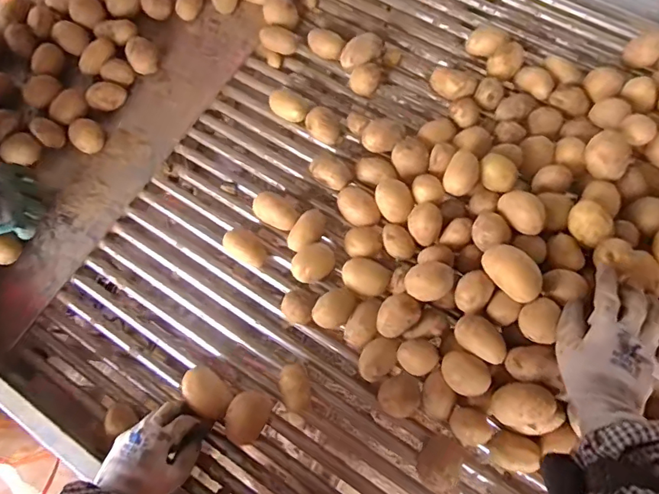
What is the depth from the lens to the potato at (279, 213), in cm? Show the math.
Edges: (254, 198), (295, 222)
Actual size parallel to the image plane ≈ 6.8 cm
Apparent size = sqrt((295 - 254)^2 + (222 - 198)^2) = 48 px
Focal length ≈ 470 px
Distance from the camera = focal length * actual size / apparent size = 470 * 6.8 / 48 = 66.6 cm
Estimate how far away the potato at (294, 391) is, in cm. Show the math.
Edges: (294, 363), (294, 413)
Actual size parallel to the image plane ≈ 6.4 cm
Apparent size = 413 - 363 = 50 px
Distance from the camera = focal length * actual size / apparent size = 470 * 6.4 / 50 = 60.2 cm
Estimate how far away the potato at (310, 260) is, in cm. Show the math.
Edges: (291, 263), (335, 263)
Actual size parallel to the image plane ≈ 6.1 cm
Apparent size = 335 - 291 = 44 px
Distance from the camera = focal length * actual size / apparent size = 470 * 6.1 / 44 = 65.2 cm
